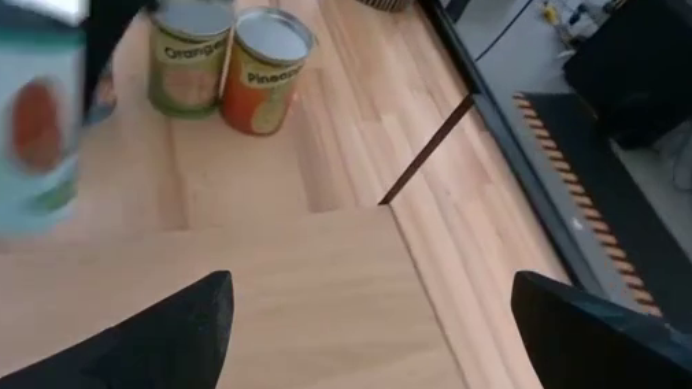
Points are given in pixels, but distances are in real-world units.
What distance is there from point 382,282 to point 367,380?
76 mm

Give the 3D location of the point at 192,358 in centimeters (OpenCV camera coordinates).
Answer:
(-2.9, 3.0, 8.1)

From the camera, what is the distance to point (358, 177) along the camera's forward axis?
1.513 ft

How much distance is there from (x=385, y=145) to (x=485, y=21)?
8.072 feet

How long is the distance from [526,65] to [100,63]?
265.5 cm

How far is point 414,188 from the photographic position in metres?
0.481

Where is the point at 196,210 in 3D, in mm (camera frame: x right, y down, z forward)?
(-127, 14, 374)

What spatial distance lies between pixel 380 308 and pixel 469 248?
0.164 meters

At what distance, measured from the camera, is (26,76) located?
0.527 feet

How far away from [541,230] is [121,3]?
0.474 meters

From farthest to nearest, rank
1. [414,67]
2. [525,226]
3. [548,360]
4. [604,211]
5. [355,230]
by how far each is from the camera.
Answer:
[604,211] → [414,67] → [525,226] → [355,230] → [548,360]

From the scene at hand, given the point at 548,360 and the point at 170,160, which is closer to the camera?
the point at 548,360

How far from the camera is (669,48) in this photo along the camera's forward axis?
211.9cm

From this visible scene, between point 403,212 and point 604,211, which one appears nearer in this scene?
point 403,212

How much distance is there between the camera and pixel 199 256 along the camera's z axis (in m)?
0.308

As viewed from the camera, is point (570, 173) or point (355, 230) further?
point (570, 173)

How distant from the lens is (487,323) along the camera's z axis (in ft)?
1.369

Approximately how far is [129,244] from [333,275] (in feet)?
0.479

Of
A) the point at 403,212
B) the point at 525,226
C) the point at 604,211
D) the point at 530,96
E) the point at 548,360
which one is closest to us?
the point at 548,360

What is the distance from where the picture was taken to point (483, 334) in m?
0.409

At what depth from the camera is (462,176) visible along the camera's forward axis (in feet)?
1.705

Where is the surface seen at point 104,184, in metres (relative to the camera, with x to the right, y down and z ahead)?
(-0.196, -0.008, 0.357)

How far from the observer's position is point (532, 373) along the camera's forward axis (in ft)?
1.327
